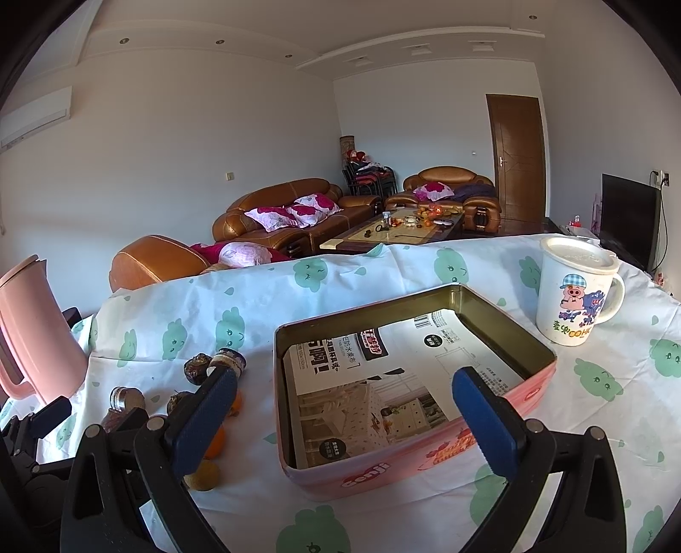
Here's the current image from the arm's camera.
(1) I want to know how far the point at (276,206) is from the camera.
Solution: Around 272.1 cm.
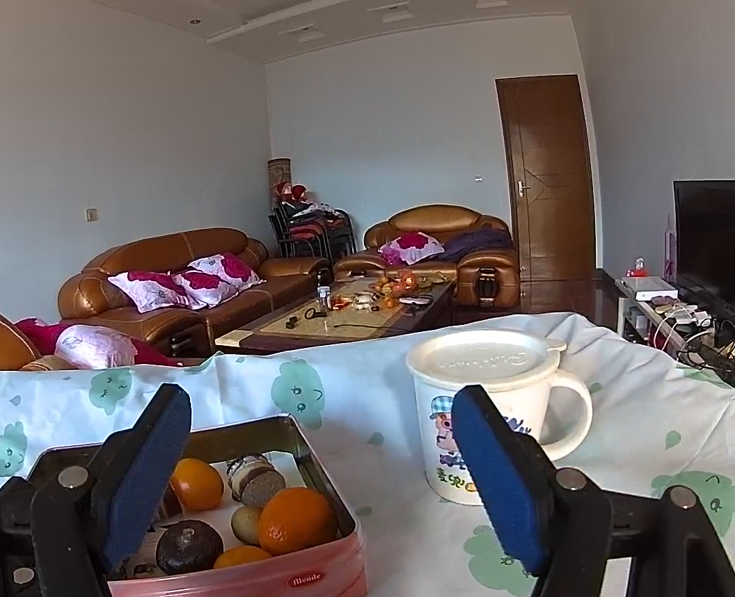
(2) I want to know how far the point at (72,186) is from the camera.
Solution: Around 232.6 cm.
